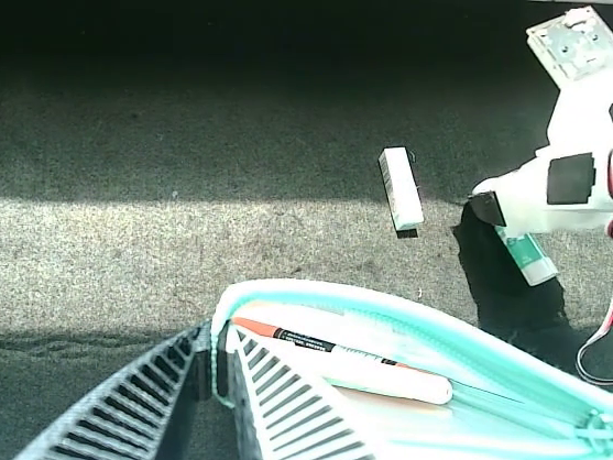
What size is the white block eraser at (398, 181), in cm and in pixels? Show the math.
True size: about 6.0 cm
Opposite edges: (390, 147), (410, 228)
Size in pixels = sqrt((410 - 390)^2 + (228 - 147)^2) = 83 px
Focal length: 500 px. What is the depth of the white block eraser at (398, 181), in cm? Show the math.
Distance from the camera = focal length * true size / size in pixels = 500 * 6.0 / 83 = 36.1 cm
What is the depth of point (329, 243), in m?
0.34
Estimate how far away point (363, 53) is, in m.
0.38
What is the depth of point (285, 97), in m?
0.36
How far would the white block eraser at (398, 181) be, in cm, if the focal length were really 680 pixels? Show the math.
Distance from the camera = focal length * true size / size in pixels = 680 * 6.0 / 83 = 49.2 cm
